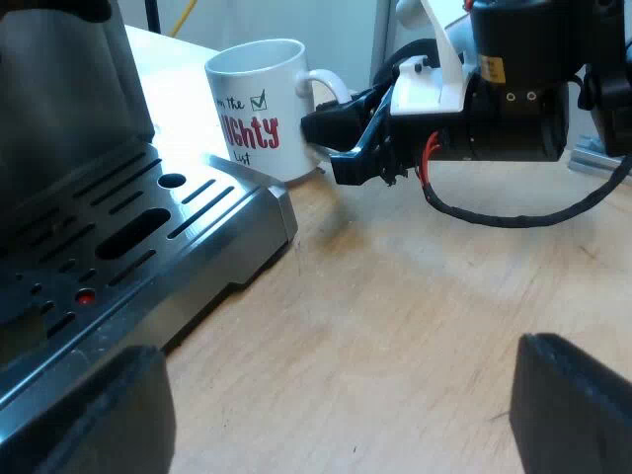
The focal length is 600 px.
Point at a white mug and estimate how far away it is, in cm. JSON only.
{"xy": [260, 79], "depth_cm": 43.5}
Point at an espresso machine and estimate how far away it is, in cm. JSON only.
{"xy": [125, 234], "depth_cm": 37.1}
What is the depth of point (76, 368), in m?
0.292
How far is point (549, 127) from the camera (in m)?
0.355
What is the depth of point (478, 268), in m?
0.442
